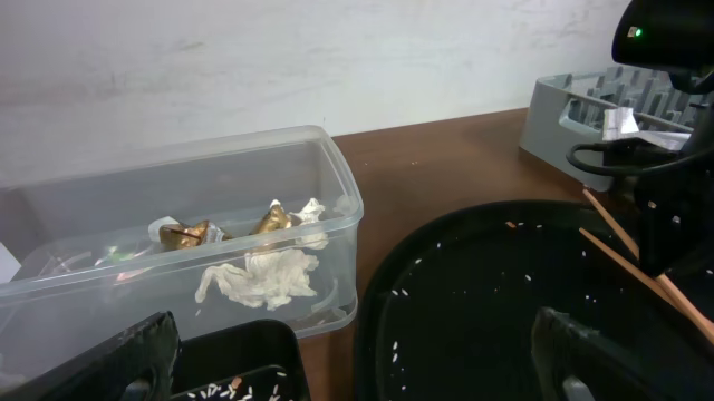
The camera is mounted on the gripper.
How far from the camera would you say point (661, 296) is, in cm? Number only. 29.8
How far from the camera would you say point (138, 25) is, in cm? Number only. 47.9
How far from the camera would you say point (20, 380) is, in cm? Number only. 24.8
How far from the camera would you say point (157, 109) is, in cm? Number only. 54.0
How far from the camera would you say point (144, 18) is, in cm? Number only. 47.7
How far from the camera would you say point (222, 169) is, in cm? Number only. 38.5
